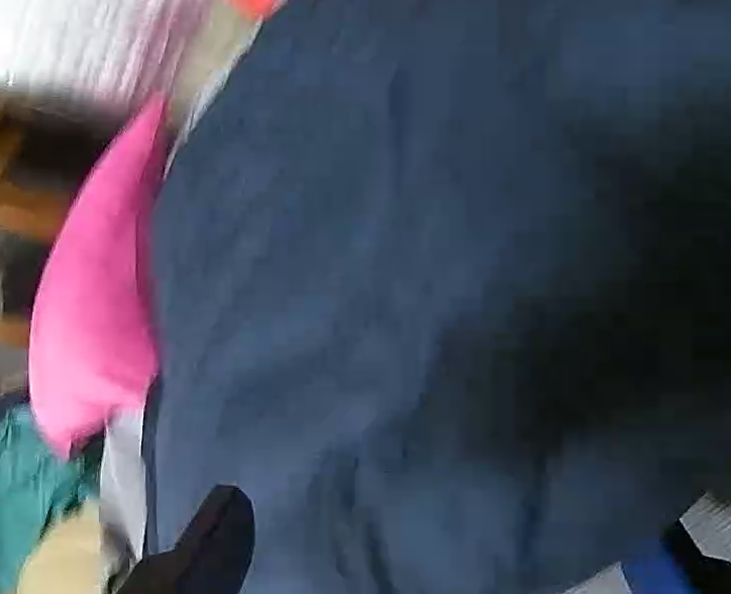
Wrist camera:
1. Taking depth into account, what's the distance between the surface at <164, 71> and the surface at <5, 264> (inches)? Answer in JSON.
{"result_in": 18.7}
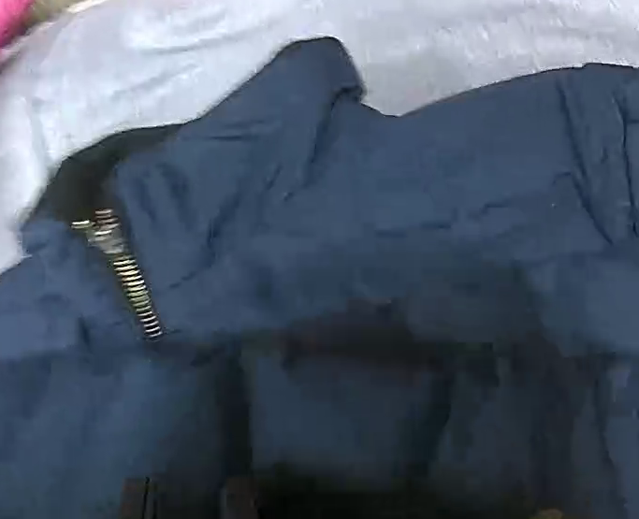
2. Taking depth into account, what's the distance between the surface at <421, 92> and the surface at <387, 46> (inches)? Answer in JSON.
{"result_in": 2.1}
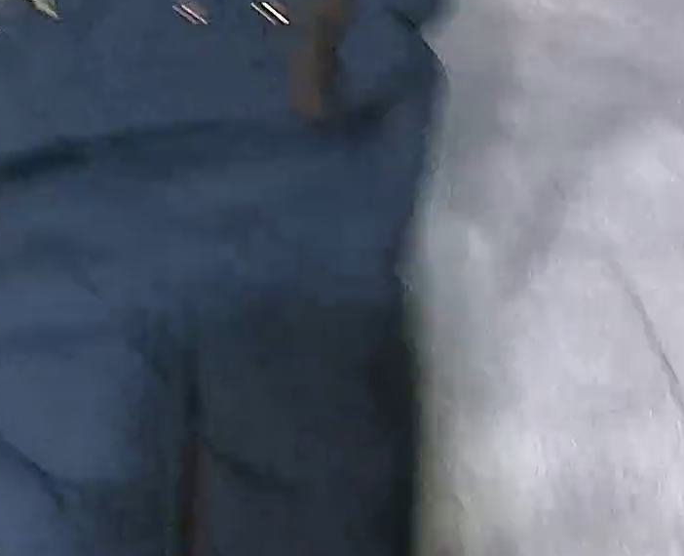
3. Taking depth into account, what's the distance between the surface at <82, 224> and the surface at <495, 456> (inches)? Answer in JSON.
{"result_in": 7.7}
